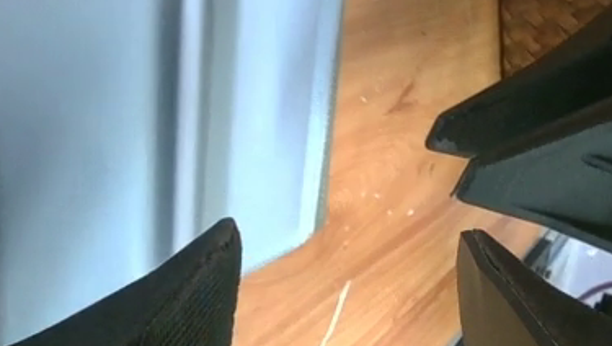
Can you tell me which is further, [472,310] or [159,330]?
[472,310]

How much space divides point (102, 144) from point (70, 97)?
1.5cm

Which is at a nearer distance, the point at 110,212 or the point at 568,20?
the point at 110,212

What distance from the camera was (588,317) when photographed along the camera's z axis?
0.306ft

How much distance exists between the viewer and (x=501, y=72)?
41.2 centimetres

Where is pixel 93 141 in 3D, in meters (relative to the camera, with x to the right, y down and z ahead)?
(-0.046, -0.007, 0.156)

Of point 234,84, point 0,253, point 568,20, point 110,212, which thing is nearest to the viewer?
point 0,253

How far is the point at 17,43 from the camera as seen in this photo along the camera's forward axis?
13.2cm

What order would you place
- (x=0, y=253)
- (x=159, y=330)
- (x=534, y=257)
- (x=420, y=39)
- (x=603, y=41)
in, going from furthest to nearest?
(x=534, y=257) > (x=420, y=39) > (x=603, y=41) > (x=0, y=253) > (x=159, y=330)

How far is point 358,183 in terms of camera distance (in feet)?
0.977

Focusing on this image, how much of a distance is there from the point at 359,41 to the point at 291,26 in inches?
2.49

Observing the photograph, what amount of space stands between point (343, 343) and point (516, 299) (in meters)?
0.242

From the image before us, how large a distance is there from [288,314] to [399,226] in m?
0.094

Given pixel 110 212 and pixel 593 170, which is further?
pixel 593 170

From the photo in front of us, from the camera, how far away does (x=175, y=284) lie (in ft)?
0.356

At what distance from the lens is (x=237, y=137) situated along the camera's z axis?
0.649ft

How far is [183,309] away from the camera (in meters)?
0.100

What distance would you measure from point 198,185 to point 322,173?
6.6 cm

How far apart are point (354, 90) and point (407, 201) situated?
97mm

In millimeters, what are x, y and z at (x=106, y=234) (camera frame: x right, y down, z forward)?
(-46, 14, 168)

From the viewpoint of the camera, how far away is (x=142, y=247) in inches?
7.10

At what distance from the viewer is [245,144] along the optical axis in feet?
0.662

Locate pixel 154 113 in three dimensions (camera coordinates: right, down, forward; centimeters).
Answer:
(-3.6, -1.4, 17.0)
